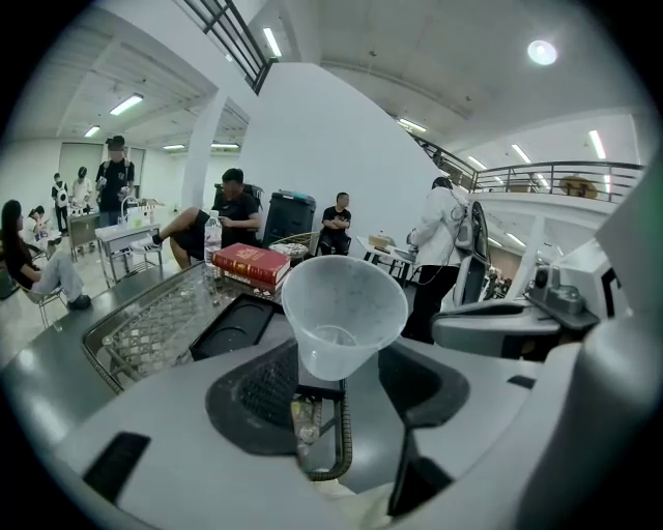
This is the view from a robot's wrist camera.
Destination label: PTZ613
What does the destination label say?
PTZ613
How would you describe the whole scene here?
A gripper with grey and black parts holds a translucent cup above a table that has a wire basket, a black tray, a clear bottle and a thick red book on it. Behind the table, several people sit or stand around a bright, white-walled room with ceiling lights. There is an upper level with dark railings.
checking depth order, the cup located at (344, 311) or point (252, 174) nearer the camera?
cup located at (344, 311)
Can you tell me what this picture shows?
A robot gripper's view of a translucent plastic cup held over a table, with people sitting and standing in a large white room behind it.
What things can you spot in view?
Cup, red book, clear bottle, wire basket, black tray, tables, chairs, people, backpack, railings, lights
